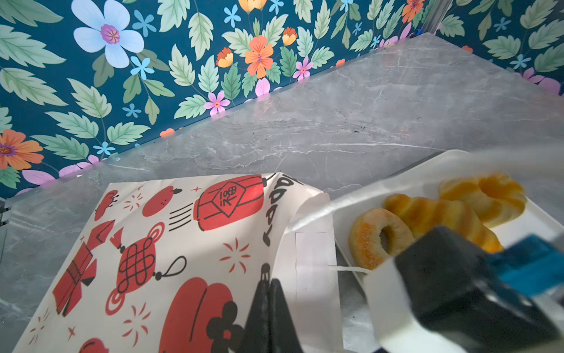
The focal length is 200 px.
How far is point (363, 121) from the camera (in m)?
0.431
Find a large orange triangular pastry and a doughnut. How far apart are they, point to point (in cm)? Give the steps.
Large orange triangular pastry: at (424, 214), depth ~ 27.7 cm
Doughnut: at (377, 221), depth ~ 27.9 cm
Offset in the image plane ~ 6.6 cm
Depth offset = 27.9 - 27.7 = 0.2 cm
Total distance = sqrt(offset in the image plane**2 + depth offset**2) = sqrt(6.6**2 + 0.2**2) = 6.6 cm
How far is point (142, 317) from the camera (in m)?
0.136
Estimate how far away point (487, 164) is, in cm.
35.8
